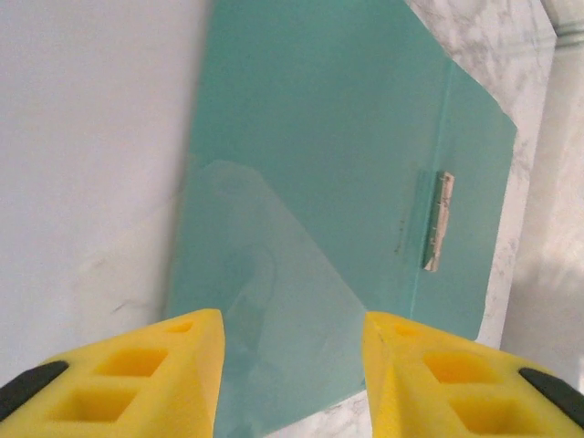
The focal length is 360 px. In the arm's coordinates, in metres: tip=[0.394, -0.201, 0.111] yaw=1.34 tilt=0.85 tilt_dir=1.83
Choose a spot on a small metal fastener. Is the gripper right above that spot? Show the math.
Small metal fastener: pixel (438, 224)
Where the gripper would land: (145, 257)
Offset right in the image ≈ 0.285 m
Offset up in the image ≈ -0.017 m (measured parallel to the ground, though from here the point appears above the landing spot)
Image right, in the arm's axes = (cos(yaw), sin(yaw)) = (cos(1.34), sin(1.34)) = (0.229, 0.973)
Image up, in the arm's axes = (-sin(yaw), cos(yaw)) = (-0.973, 0.229)
Move = offset right * image right + offset up * image up = 0.285 * (0.229, 0.973) + (-0.017) * (-0.973, 0.229) = (0.082, 0.273) m
New position = tip + move = (0.394, -0.201) + (0.082, 0.273) = (0.476, 0.072) m
Length of the move = sqrt(0.082^2 + 0.273^2) = 0.285 m
Lined up (within 0.02 m)? 0.285 >= 0.02, so no
